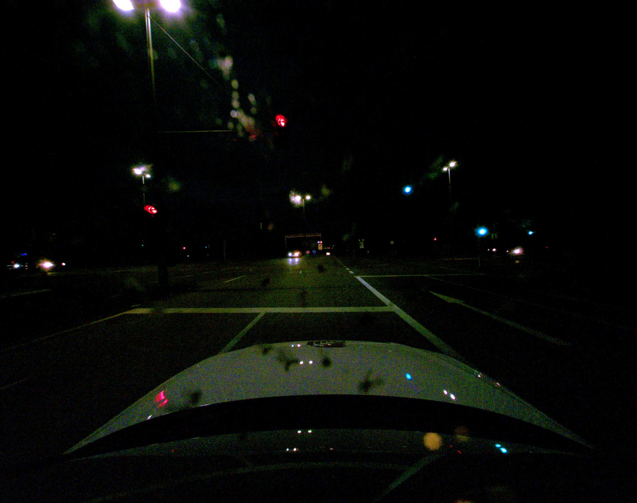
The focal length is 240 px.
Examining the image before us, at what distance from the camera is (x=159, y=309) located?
653cm

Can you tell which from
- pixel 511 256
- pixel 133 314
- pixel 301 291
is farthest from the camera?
pixel 511 256

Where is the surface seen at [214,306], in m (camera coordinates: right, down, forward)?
(-3.08, 1.58, 6.79)

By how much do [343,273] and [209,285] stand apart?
26.3 ft

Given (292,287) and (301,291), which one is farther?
(292,287)

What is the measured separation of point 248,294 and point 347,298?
11.6 feet

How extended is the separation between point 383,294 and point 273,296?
3727 millimetres

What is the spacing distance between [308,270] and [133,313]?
1284cm

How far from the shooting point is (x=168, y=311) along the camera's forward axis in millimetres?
6332

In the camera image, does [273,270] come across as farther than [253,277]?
Yes

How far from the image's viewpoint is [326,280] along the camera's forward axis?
12.1m

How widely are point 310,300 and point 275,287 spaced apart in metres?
3.03

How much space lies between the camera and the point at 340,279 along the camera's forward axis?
12.6 meters

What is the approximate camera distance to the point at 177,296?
831cm

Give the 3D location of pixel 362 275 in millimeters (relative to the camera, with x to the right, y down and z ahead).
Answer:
(2323, 1475, 14125)

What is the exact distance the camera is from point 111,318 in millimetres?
5732

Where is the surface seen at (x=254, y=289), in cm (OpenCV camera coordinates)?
(-272, 157, 954)

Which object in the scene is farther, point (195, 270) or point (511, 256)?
point (511, 256)

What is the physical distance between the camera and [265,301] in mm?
7212

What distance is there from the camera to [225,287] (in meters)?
10.4

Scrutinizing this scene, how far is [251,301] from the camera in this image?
7392 millimetres

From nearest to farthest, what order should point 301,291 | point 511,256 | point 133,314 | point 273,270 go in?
1. point 133,314
2. point 301,291
3. point 273,270
4. point 511,256

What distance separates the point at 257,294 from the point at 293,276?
5.60 metres
